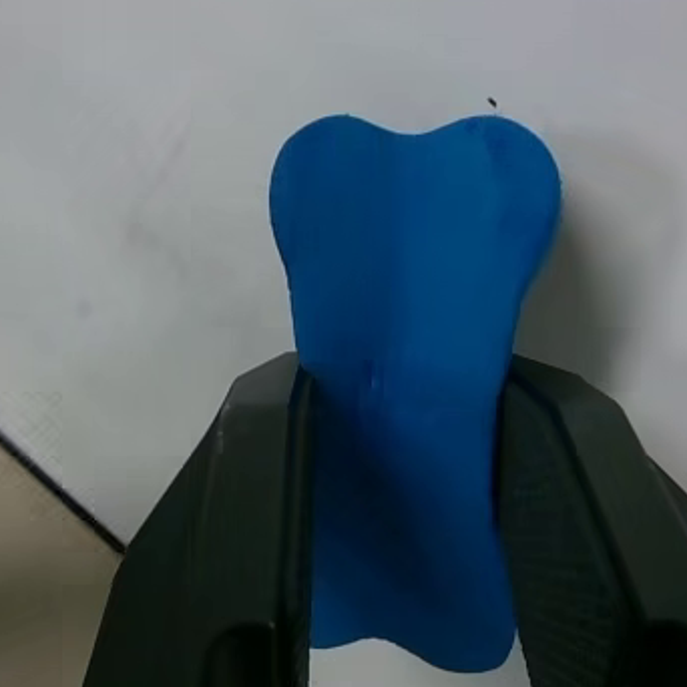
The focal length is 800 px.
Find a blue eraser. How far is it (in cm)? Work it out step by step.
Location: (410, 236)
Edge pixels: (414, 135), (414, 651)
Size in pixels = 651 - 135 = 516 px
Physical size: about 5.9 cm
Depth = focal length * physical size / size in pixels = 800 * 5.9 / 516 = 9.1 cm
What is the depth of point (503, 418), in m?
0.087
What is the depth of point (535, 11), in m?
0.099
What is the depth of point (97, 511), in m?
0.179
